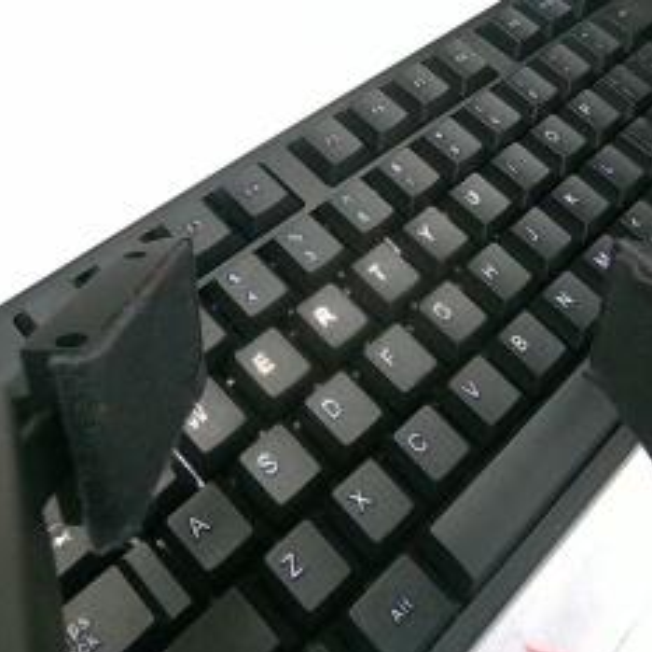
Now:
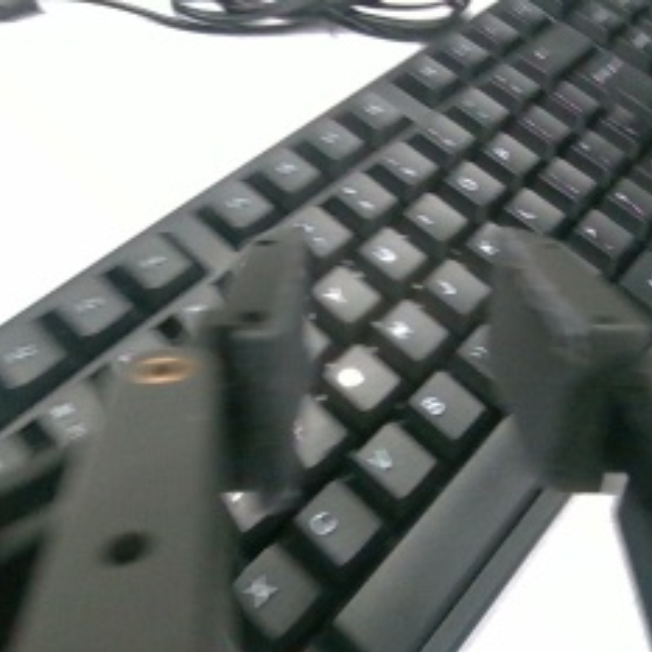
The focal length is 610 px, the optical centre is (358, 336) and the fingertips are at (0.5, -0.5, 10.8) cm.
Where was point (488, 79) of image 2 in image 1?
[571, 34]
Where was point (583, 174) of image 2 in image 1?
out of view
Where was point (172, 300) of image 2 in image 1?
[273, 227]
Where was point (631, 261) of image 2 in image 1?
out of view
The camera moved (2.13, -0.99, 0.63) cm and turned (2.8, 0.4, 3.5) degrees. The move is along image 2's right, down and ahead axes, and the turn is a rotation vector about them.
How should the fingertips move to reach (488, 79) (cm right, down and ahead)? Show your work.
In image 1: (571, 34)
Lens distortion: small
With the camera's turn undone = (571, 34) rotated by (-2.8, -0.4, -3.5) degrees = (544, 59)
Shift in x = 544 - 488 = 56 px
Pixels from centre = 544 - 358 = 186 px
Depth = (focal length × move right - pixels from centre × move ahead) / shift = (610 × 2.13 - 186 × 0.63) / 56 = (1299.3 - 117.18) / 56 = 1182.12 / 56 = 21.1 cm
Right of the camera = (x - centre x) × depth / focal length = (488 - 358) × 21.1 / 610 = 4.5 cm
Down from the camera = (y - centre y) × depth / focal length = (79 - 336) × 21.1 / 610 = -8.9 cm
From the fingertips = (right, down, depth) - fingertips = (4.5, -8.9, 21.1) - (0.5, -0.5, 10.8) = (4.0, -8.4, 10.3) cm
Between the fingers? no
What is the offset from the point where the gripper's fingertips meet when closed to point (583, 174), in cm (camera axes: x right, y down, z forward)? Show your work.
In image 1: out of view, so can't triangulate
Depth ≈ 18.8 cm
Right of the camera = (x - centre x) × depth / focal length = (583 - 358) × 18.8 / 610 = 6.9 cm
Down from the camera = (y - centre y) × depth / focal length = (174 - 336) × 18.8 / 610 = -5.0 cm
From the fingertips = (right, down, depth) - fingertips = (6.9, -5.0, 18.8) - (0.5, -0.5, 10.8) = (6.4, -4.5, 8.0) cm
Between the fingers? no
